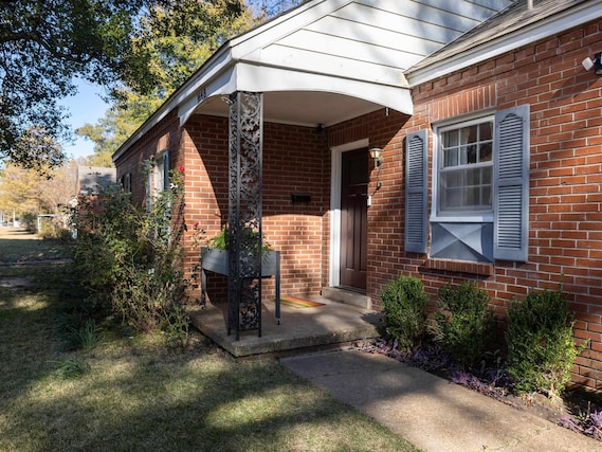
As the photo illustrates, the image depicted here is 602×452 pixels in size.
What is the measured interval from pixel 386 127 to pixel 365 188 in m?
1.10

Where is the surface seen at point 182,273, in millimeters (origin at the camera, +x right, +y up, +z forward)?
(-1474, -593, 5536)

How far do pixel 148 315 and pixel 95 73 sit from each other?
5.45m

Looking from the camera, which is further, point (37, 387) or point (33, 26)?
point (33, 26)

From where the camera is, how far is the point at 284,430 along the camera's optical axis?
306 cm

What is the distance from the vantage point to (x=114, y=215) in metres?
5.52

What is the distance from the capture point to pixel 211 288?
254 inches

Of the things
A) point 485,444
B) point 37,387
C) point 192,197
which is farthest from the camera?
point 192,197

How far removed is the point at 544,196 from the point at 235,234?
295cm

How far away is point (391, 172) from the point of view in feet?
18.8

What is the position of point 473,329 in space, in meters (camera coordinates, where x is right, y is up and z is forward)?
(1.59, -0.96, 4.06)

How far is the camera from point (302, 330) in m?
4.93

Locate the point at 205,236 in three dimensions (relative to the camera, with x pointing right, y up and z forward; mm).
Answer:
(-1376, -153, 6425)

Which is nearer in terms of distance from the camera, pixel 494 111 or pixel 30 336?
pixel 494 111

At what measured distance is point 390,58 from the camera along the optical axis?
5.39 metres

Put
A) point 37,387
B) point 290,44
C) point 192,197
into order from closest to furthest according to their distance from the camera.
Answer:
point 37,387 < point 290,44 < point 192,197

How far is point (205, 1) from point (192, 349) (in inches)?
331

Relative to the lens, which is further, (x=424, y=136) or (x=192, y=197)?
(x=192, y=197)

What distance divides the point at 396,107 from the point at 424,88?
399 mm

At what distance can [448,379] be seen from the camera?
13.5 ft

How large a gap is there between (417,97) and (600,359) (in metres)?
3.39

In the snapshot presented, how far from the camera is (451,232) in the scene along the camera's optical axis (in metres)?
4.86

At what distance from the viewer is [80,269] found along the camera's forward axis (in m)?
5.80
